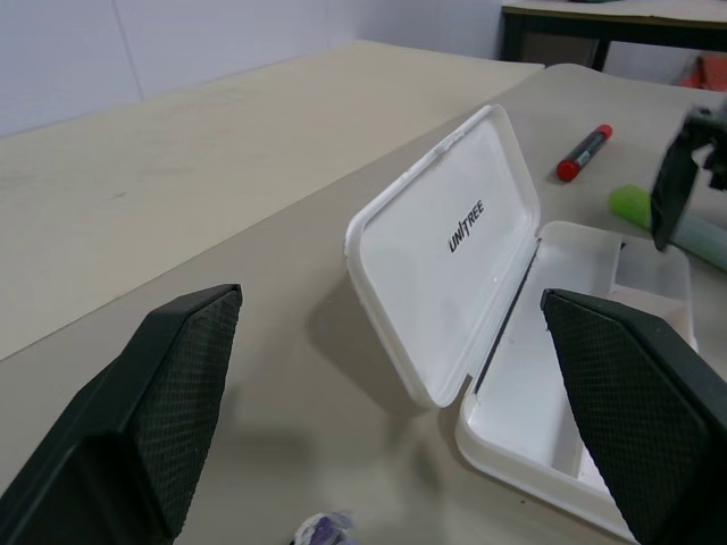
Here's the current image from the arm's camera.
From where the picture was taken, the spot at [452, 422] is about 179 millimetres away.
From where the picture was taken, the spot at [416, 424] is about 179 millimetres away.
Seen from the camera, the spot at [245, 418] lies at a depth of 183 millimetres.
